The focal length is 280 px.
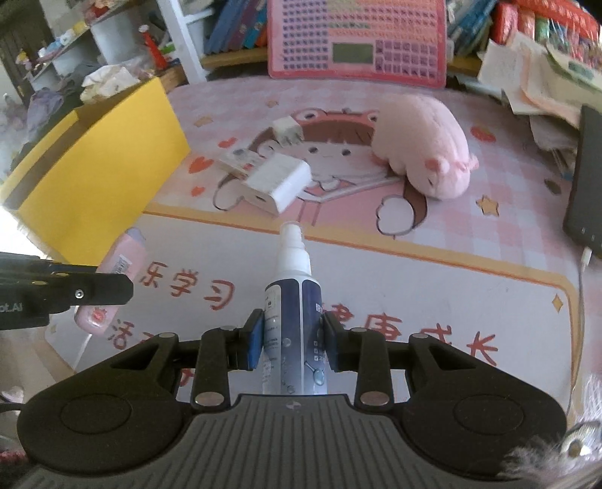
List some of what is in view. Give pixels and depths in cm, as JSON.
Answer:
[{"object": "spray bottle", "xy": [291, 285], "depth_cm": 13.7}, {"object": "pink plush pig", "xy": [425, 142], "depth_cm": 19.1}]

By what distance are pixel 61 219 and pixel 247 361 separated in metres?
0.220

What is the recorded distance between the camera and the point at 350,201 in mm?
241

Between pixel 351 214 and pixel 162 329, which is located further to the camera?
pixel 351 214

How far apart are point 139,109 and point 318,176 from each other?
207 mm

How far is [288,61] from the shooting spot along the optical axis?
421mm

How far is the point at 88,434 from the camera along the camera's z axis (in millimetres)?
36

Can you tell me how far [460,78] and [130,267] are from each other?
0.531 m

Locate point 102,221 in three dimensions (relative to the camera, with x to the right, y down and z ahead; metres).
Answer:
(-0.189, -0.029, 0.237)

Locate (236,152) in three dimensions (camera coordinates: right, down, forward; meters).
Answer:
(-0.059, -0.108, 0.292)

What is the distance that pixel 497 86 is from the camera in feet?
0.718

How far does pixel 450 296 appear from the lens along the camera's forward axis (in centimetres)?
17.4

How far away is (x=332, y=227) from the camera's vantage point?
228 millimetres

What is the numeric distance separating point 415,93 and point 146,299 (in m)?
0.445

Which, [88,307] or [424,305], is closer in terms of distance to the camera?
[88,307]

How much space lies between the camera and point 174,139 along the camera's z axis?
30.8 centimetres

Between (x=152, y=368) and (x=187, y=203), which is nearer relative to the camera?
(x=152, y=368)

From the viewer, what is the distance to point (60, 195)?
0.184 meters
